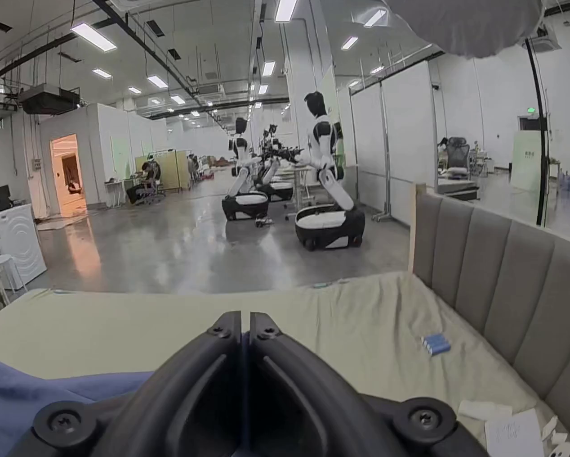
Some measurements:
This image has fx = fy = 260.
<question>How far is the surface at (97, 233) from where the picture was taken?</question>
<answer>Roughly 377.3 cm from the viewpoint.</answer>
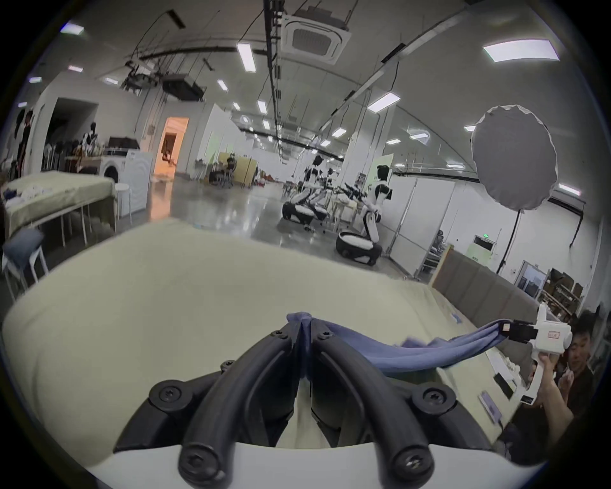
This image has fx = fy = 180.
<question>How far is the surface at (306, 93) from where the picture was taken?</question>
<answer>Roughly 570.9 cm from the viewpoint.</answer>
